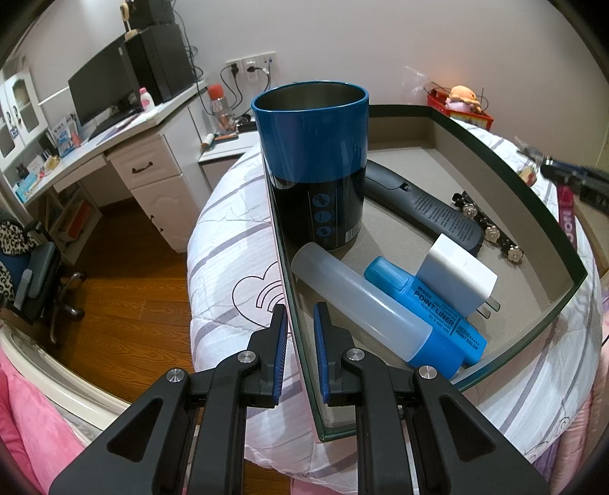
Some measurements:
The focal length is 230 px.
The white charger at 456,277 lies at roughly 0.12 m from the camera.
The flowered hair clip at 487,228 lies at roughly 0.16 m from the camera.
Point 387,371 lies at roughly 0.07 m from the camera.
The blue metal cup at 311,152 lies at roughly 0.11 m from the camera.
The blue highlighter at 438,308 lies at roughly 0.13 m from the camera.
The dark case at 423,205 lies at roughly 0.18 m from the camera.
